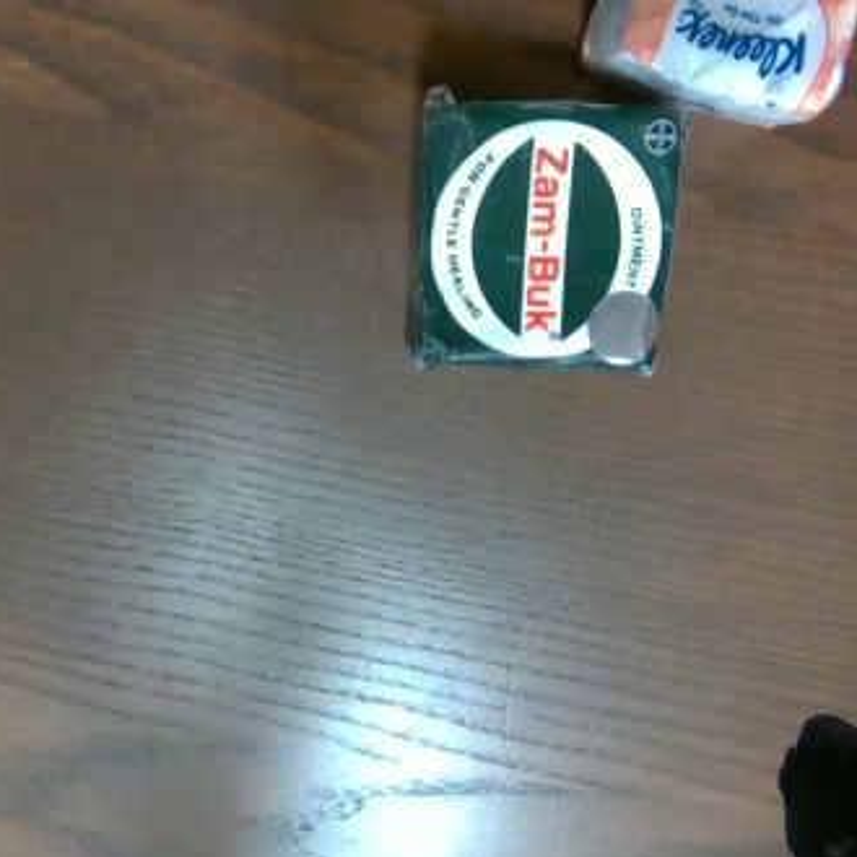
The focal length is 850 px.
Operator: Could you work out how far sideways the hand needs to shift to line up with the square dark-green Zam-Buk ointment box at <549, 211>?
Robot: Just about 4.3cm to the right.
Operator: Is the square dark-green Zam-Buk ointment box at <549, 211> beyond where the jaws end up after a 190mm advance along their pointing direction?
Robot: no
